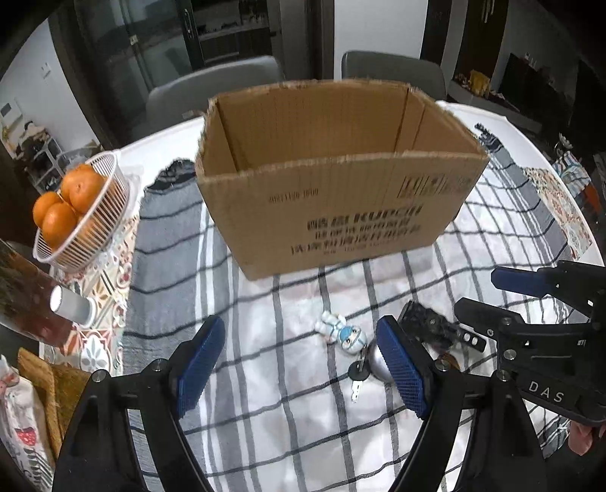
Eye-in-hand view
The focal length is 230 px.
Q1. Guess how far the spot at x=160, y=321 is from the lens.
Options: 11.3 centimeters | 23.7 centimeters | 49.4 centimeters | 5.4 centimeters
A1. 23.7 centimeters

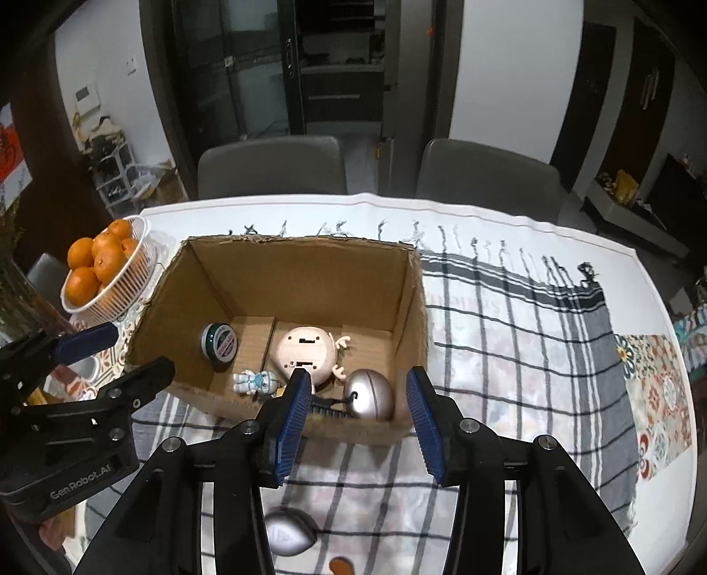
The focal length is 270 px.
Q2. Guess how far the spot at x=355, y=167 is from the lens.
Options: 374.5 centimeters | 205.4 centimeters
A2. 205.4 centimeters

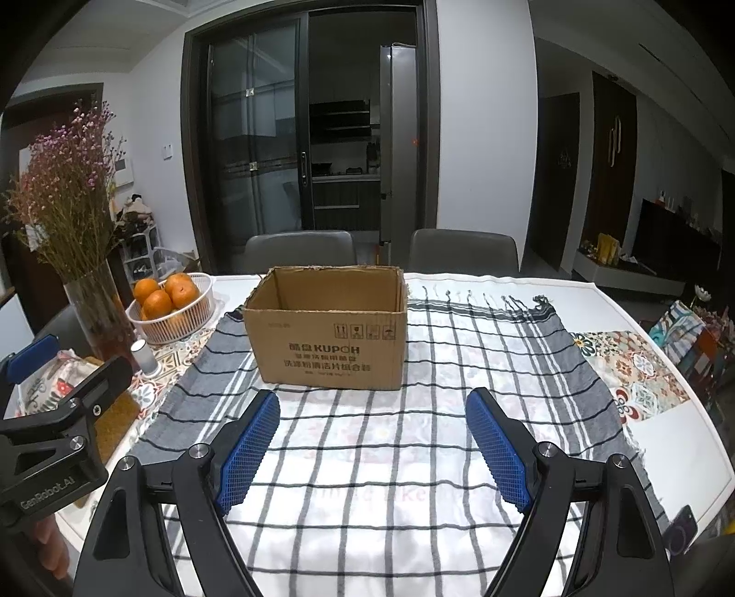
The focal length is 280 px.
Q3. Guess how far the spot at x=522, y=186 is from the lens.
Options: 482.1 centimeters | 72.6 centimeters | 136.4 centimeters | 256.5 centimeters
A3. 136.4 centimeters

